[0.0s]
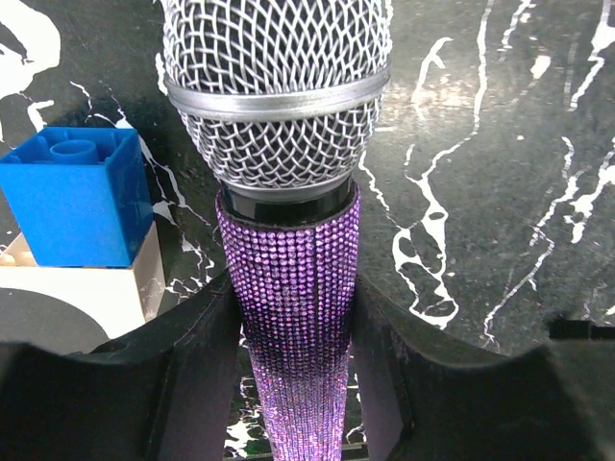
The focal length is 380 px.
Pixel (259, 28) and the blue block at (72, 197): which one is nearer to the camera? Pixel (259, 28).
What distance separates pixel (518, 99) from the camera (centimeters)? ~13.7 centimeters.
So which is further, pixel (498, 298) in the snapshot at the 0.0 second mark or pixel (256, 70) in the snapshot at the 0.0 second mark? Pixel (498, 298) in the snapshot at the 0.0 second mark.
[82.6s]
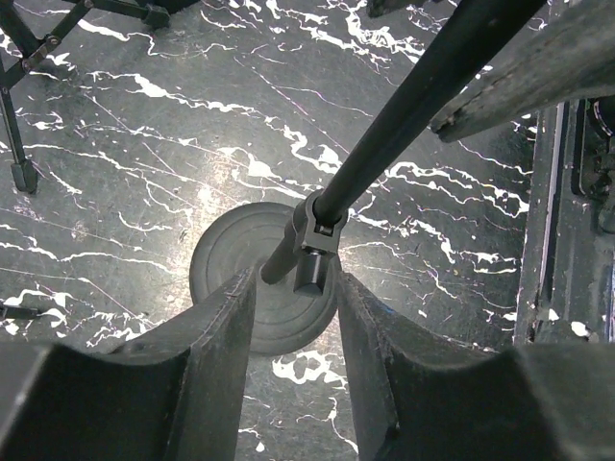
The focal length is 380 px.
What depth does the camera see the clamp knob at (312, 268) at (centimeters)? ~15.1 centimeters.
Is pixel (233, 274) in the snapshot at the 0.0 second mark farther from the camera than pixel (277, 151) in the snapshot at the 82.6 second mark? No.
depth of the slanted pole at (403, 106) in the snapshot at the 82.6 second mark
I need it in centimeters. ~9.0 centimeters.
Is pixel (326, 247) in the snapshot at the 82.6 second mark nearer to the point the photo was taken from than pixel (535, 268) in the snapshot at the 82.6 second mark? Yes.
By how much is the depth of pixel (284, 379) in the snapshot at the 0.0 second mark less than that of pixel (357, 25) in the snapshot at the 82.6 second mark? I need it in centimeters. 23.4 centimeters.
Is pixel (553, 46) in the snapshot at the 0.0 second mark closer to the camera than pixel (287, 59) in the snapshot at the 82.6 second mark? Yes.
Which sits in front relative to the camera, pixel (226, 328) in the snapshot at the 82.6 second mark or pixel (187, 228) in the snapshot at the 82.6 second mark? Pixel (226, 328) in the snapshot at the 82.6 second mark.
